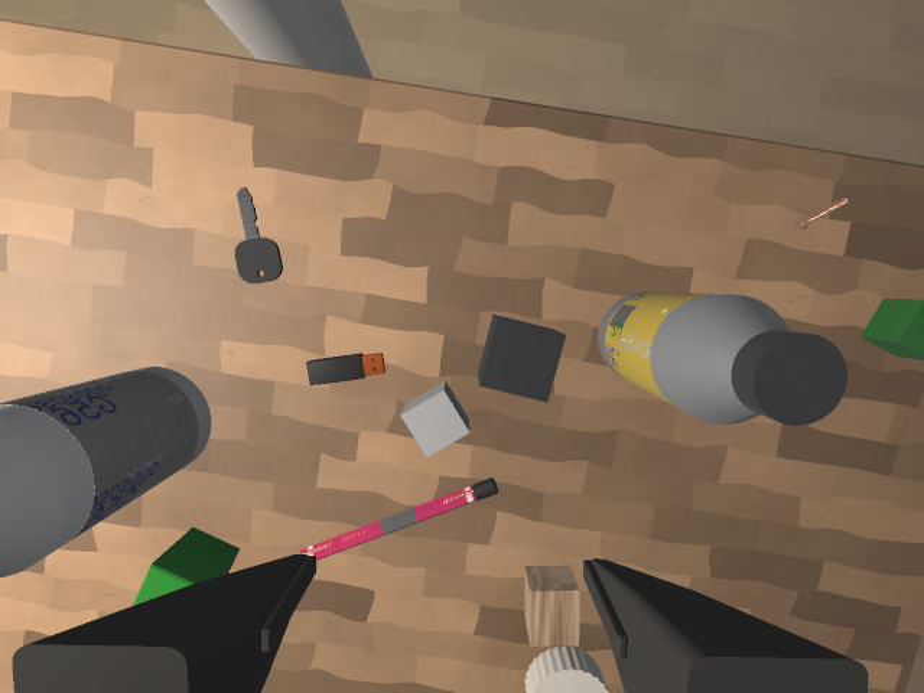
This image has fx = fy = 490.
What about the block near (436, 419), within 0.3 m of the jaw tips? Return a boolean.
true

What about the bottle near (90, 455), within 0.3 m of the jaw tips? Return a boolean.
true

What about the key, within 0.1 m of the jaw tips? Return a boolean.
false

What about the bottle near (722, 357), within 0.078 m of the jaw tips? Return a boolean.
false

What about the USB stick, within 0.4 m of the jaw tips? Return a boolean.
true

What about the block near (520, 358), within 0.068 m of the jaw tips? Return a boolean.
false

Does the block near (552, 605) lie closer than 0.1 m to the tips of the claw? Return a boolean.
false

